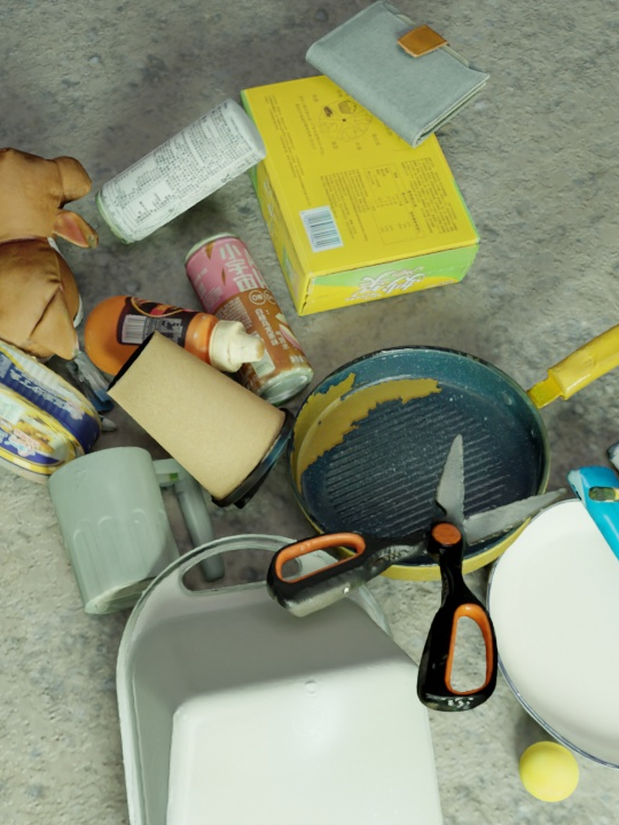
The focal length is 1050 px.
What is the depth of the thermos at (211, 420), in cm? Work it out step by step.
Edge pixels: (119, 371), (269, 472)
Real size across the line of sight ≈ 13.8 cm
Size in pixels = √((269 − 119)² + (472 − 371)²) = 181 px
Distance from the camera = focal length × real size / size in pixels = 1050 × 13.8 / 181 = 80.1 cm
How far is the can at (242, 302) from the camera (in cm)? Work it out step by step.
Edge pixels: (204, 238), (290, 399)
Real size across the line of sight ≈ 15.4 cm
Size in pixels = √((290 − 204)² + (399 − 238)²) = 183 px
Distance from the camera = focal length × real size / size in pixels = 1050 × 15.4 / 183 = 88.4 cm
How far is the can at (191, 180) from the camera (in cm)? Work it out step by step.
Edge pixels: (106, 224), (253, 123)
Real size across the line of sight ≈ 15.4 cm
Size in pixels = √((253 − 106)² + (224 − 123)²) = 178 px
Distance from the camera = focal length × real size / size in pixels = 1050 × 15.4 / 178 = 90.8 cm
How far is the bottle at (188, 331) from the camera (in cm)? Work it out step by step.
Edge pixels: (83, 343), (260, 338)
Real size across the line of sight ≈ 14.2 cm
Size in pixels = √((260 − 83)² + (343 − 338)²) = 177 px
Distance from the camera = focal length × real size / size in pixels = 1050 × 14.2 / 177 = 84.2 cm
